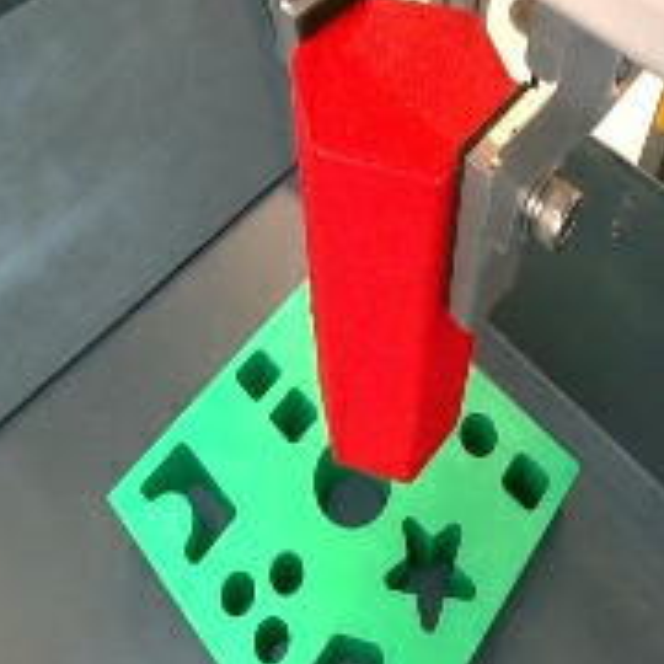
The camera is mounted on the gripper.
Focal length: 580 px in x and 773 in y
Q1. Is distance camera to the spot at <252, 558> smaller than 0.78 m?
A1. yep

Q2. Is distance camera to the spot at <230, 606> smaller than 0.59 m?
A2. yep

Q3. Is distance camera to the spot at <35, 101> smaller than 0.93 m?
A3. yep

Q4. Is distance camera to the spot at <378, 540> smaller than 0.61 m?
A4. yep

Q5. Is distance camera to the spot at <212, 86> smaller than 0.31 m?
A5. nope

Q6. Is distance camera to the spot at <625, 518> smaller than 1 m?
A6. yep

